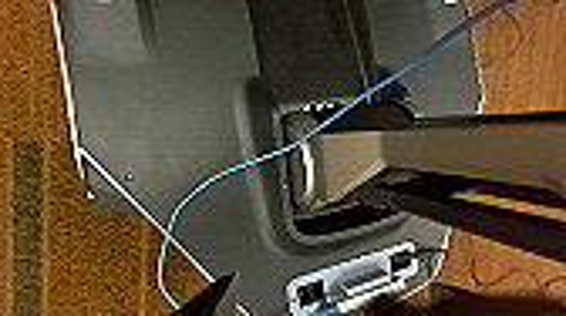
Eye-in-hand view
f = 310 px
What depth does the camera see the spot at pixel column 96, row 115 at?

357 millimeters

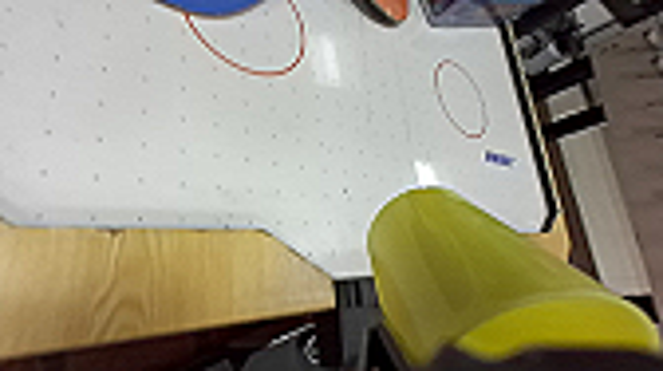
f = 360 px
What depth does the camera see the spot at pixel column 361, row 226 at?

343 millimeters

